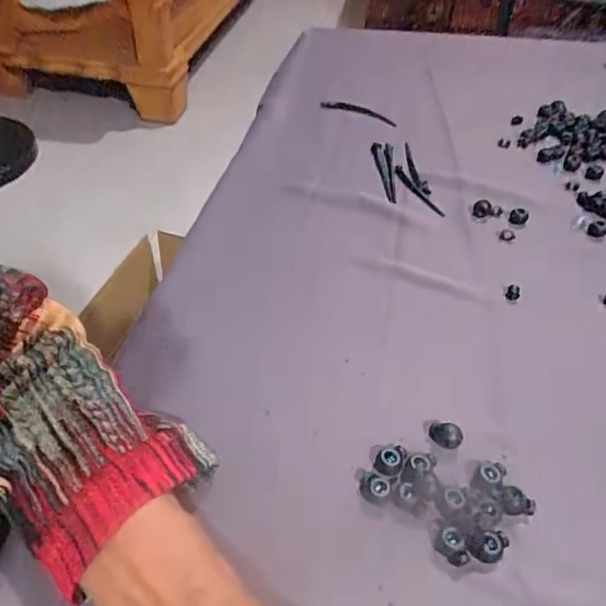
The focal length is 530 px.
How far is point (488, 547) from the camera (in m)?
0.28
